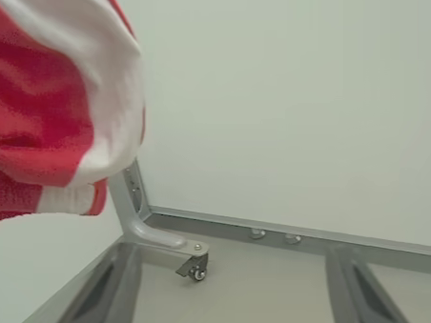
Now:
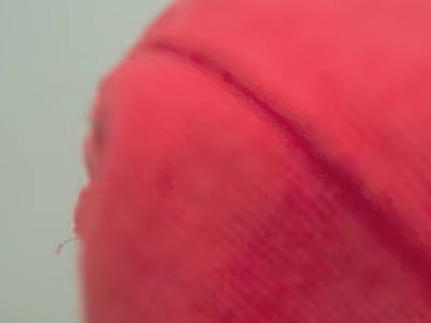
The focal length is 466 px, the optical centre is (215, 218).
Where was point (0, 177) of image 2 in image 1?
out of view
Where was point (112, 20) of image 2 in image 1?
out of view
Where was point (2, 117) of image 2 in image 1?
out of view
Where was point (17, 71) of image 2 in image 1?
out of view
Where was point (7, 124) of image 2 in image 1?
out of view
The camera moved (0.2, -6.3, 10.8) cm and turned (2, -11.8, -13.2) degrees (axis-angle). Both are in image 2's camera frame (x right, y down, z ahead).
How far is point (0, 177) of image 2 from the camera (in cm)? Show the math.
Match in image 1: out of view, so can't triangulate
Depth by eye ≈ 60.4 cm
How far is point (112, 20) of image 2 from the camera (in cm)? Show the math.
Match in image 1: out of view, so can't triangulate
Depth by eye ≈ 64.4 cm
